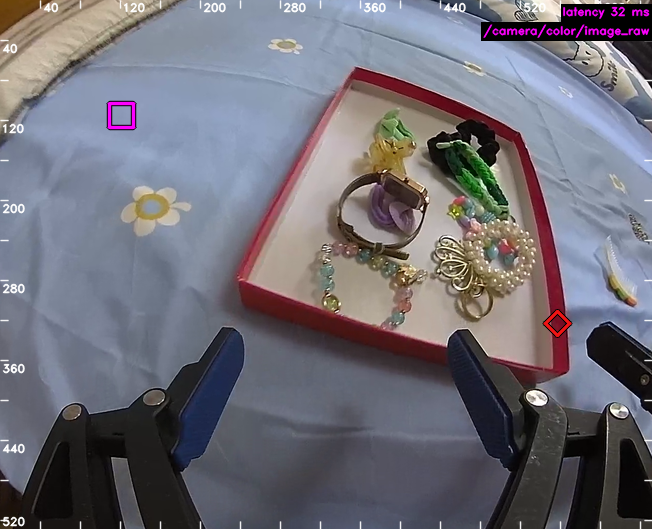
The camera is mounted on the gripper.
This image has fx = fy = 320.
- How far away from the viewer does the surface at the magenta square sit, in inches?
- 10 inches
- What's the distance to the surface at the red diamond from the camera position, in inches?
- 7 inches
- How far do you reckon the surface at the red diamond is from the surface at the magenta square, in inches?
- 16 inches
